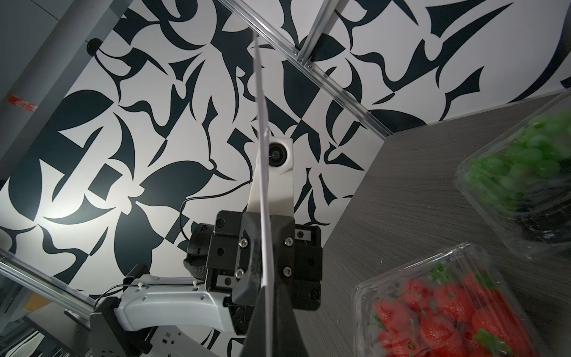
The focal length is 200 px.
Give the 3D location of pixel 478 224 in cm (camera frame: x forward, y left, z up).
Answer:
(32.1, -32.8, -6.6)

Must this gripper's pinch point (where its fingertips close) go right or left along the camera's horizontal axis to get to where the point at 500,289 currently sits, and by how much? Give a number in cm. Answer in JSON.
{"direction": "right", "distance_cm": 24.5}

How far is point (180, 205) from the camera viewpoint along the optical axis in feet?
2.187

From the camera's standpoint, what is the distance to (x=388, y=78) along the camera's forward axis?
55.6cm

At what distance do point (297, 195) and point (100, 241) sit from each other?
65.4cm

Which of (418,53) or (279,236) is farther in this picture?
(418,53)

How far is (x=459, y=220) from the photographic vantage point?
349mm

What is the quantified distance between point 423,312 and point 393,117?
571 mm

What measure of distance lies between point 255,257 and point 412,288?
0.297m

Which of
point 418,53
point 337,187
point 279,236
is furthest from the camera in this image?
point 337,187

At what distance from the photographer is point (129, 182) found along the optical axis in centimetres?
63.7

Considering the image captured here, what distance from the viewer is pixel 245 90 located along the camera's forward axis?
0.687m

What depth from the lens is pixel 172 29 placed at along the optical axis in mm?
641

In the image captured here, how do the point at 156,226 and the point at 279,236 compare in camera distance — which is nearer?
the point at 279,236

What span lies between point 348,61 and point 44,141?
93.5 centimetres

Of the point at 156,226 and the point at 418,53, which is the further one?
the point at 156,226

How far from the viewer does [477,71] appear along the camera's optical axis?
1.333 ft

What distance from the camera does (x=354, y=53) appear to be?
1.823 ft

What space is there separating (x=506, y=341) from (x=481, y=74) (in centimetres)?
45.3

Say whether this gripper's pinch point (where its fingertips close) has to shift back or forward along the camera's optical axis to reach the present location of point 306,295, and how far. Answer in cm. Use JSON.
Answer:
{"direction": "forward", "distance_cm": 6.6}

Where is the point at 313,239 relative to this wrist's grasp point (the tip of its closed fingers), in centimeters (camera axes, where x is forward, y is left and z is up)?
(9.1, -3.5, -0.1)

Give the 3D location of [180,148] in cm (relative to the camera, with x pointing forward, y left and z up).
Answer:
(65.8, 31.3, 9.9)

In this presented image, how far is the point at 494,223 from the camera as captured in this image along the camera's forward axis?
0.819 ft

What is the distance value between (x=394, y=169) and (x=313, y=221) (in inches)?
12.43

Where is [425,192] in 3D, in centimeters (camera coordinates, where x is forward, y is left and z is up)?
(44.1, -33.3, -2.6)

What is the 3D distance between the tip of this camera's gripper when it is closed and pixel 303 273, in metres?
0.083

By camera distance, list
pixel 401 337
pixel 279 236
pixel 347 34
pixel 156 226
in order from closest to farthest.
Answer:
pixel 279 236, pixel 401 337, pixel 347 34, pixel 156 226
